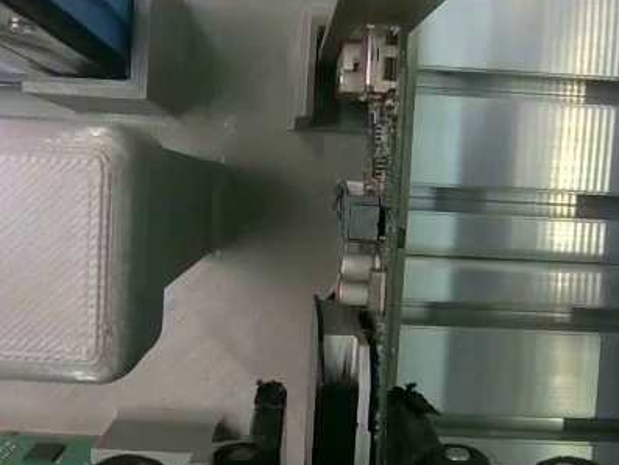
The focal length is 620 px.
In this picture, how far from the camera is the spot at 605,445? -> about 21.7 centimetres
Tell me whether the spot at 95,369 is closer to the camera than the spot at 317,128. True or false? -> true
Let me know the depth of the spot at 537,91. -> about 20.8 centimetres
From the camera, how far is the spot at 587,298? -> about 21.4 centimetres
Estimate the distance between the camera and the spot at 289,400. -> about 21.0 centimetres
what's the real distance the spot at 289,400 to the spot at 605,445 -> about 11.4 centimetres
Tell me the distance from the viewpoint to the spot at 421,362. -> about 21.5 centimetres
how far apart the spot at 95,369 and the spot at 421,362 -> about 16.5 centimetres
